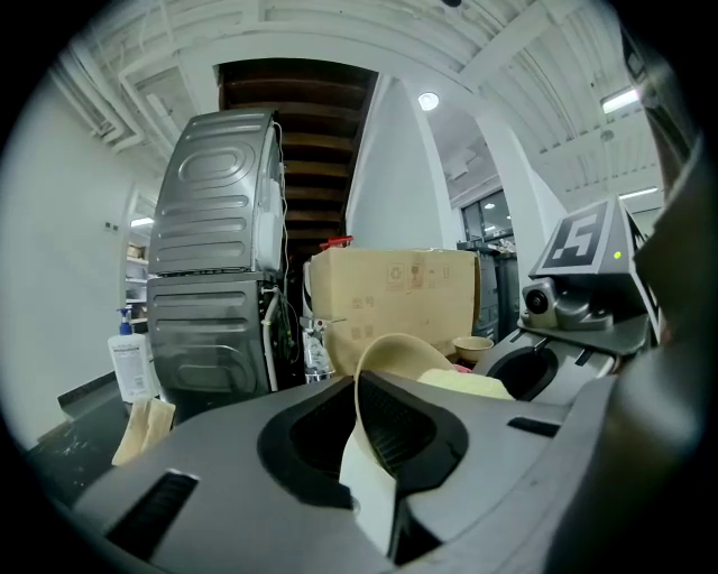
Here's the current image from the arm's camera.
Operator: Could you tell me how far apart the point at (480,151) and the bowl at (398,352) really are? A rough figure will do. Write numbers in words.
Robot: five hundred seventy-two centimetres
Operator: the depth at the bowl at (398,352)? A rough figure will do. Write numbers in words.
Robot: fourteen centimetres
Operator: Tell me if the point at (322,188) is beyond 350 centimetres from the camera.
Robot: nope
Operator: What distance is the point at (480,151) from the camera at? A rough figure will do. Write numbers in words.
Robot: three hundred eighteen centimetres
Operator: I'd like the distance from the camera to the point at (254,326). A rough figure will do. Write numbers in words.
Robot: fifty-three centimetres
